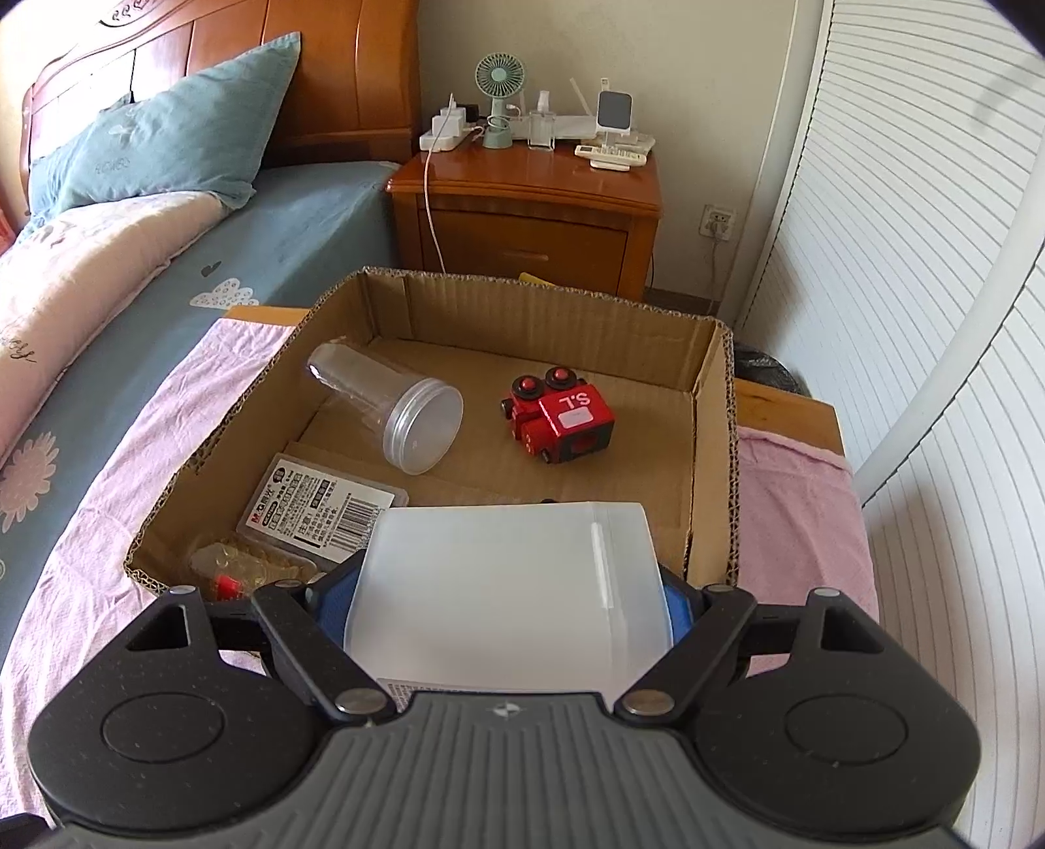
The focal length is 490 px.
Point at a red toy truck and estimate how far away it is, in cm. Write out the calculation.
Location: (560, 416)
Opposite edges: (512, 429), (602, 399)
Span in the image = sqrt((602 - 512)^2 + (429 - 399)^2) = 95 px
Actual span ≈ 5.4 cm
Depth = focal length * actual span / span in the image = 490 * 5.4 / 95 = 27.9 cm
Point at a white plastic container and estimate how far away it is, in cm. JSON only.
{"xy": [411, 414], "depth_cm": 24.2}
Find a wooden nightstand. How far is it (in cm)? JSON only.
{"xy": [513, 210], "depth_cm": 76.5}
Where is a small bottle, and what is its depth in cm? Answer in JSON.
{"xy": [542, 122], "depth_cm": 82.2}
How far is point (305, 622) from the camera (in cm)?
7.6
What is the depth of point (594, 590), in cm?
10.7
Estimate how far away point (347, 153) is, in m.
0.88
